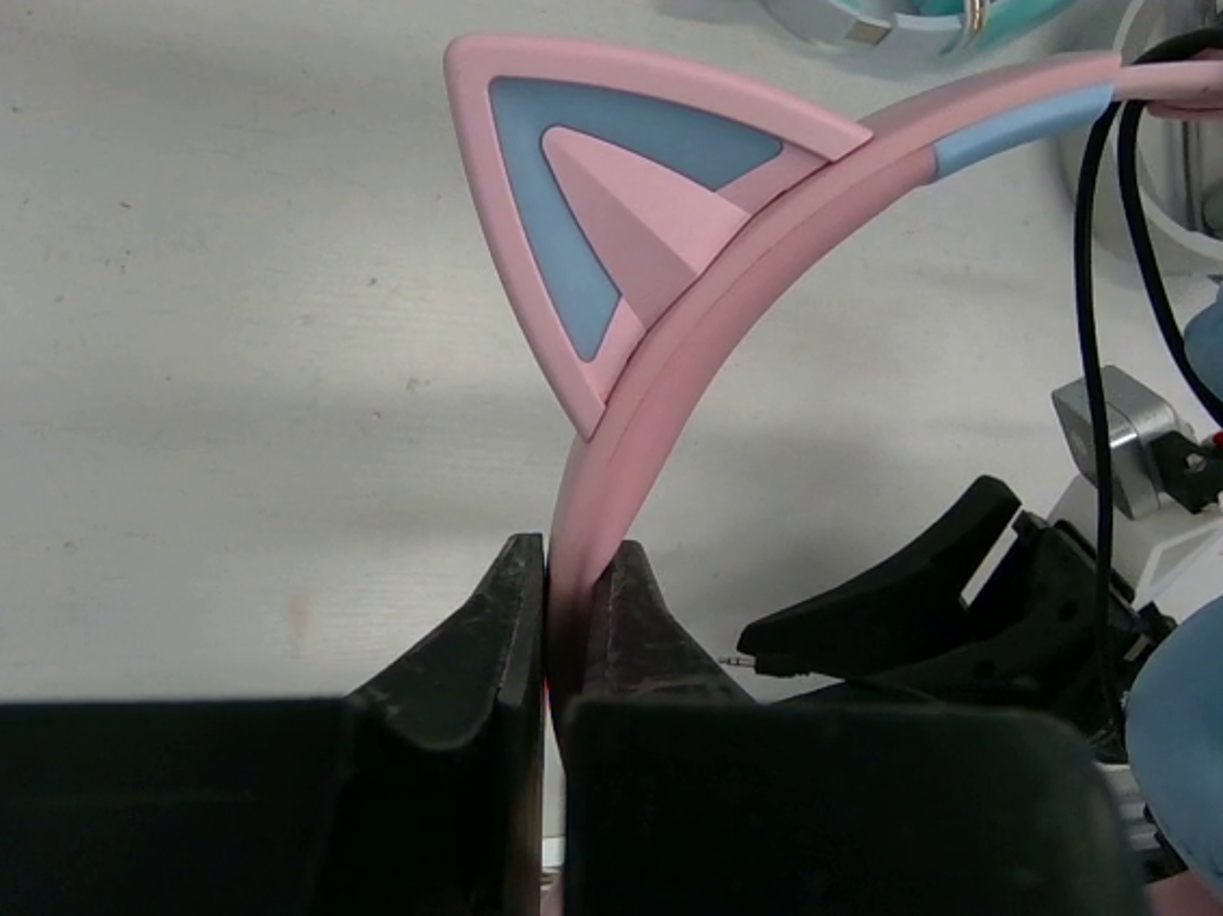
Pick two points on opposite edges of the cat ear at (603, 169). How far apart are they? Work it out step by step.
Real size: about 3.9 cm
Opposite edges: (462, 39), (708, 267)
Size in the image = sqrt((708 - 462)^2 + (267 - 39)^2) = 335 px
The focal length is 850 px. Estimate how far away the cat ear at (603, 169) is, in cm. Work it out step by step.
Distance = focal length * real size / size in the image = 850 * 3.9 / 335 = 9.9 cm
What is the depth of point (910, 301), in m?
0.440
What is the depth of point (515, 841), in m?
0.081
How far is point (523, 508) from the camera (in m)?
0.377
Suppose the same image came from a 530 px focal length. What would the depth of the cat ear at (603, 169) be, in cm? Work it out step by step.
Distance = focal length * real size / size in the image = 530 * 3.9 / 335 = 6.2 cm
